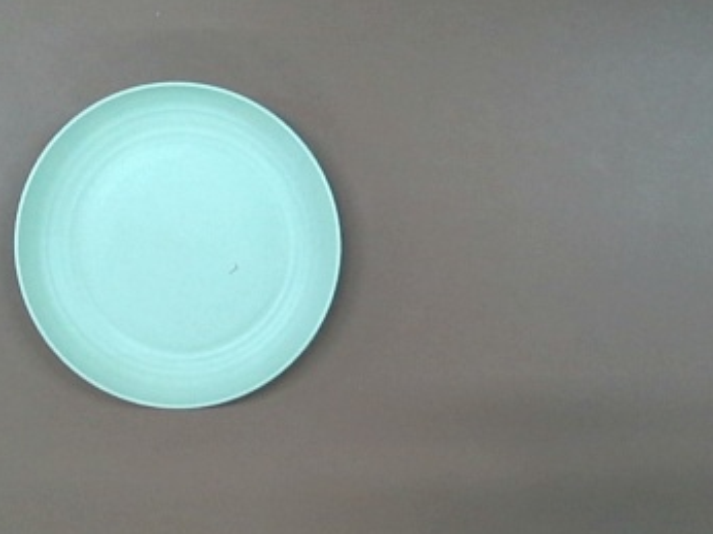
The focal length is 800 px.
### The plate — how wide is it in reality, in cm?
22.6

